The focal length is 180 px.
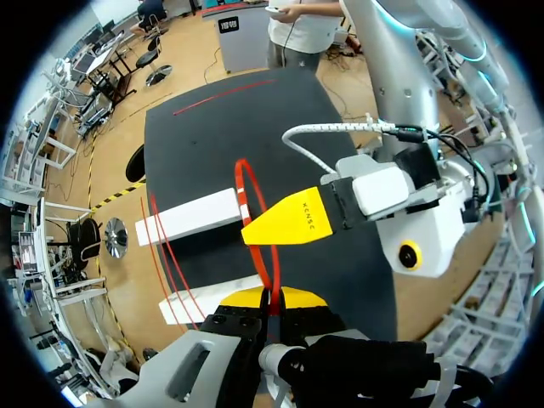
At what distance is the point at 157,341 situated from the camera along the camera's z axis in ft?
3.54

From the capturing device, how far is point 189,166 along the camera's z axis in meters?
0.49

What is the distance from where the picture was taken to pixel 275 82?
541 mm

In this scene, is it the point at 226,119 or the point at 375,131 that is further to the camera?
the point at 226,119

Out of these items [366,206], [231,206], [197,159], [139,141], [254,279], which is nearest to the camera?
[366,206]

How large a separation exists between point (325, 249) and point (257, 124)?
0.43m

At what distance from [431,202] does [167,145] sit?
2.144ft

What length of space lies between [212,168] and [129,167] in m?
0.50

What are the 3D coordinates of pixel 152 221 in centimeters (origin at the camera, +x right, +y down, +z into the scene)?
(-29.7, 2.7, 35.9)

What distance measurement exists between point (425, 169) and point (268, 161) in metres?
0.43

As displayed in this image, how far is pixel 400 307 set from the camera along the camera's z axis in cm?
122.2

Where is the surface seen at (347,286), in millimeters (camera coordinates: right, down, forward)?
(214, 228, 479)

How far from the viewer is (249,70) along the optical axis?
4.615 ft

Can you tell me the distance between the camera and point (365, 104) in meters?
1.46

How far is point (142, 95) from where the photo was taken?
4.407 feet

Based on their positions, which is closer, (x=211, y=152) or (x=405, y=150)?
(x=405, y=150)

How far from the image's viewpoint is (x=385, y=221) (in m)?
0.14

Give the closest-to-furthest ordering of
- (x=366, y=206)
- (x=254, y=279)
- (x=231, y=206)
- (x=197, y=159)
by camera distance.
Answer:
1. (x=366, y=206)
2. (x=231, y=206)
3. (x=254, y=279)
4. (x=197, y=159)

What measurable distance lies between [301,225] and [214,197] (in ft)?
1.05

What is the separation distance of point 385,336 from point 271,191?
2.225 feet

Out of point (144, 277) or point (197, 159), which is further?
point (144, 277)

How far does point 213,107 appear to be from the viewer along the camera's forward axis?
517mm

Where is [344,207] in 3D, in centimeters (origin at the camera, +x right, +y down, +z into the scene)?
(3.5, -0.1, 8.8)
